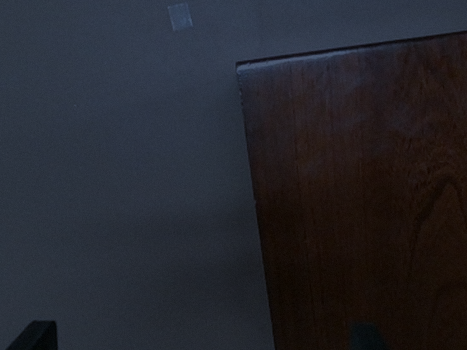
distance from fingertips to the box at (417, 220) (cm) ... 28.5
